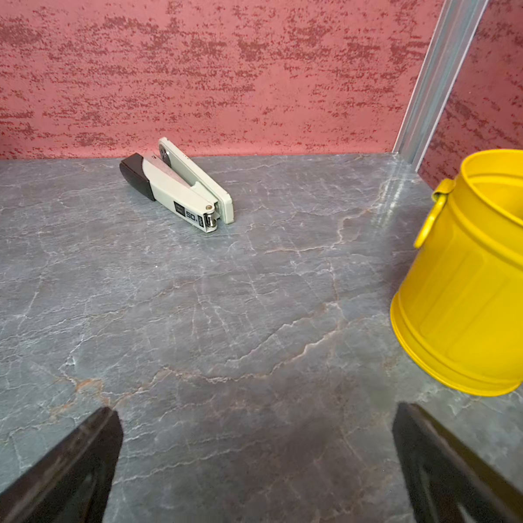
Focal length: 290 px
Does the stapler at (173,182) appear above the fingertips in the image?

yes

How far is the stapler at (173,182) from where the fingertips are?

25.8 centimetres

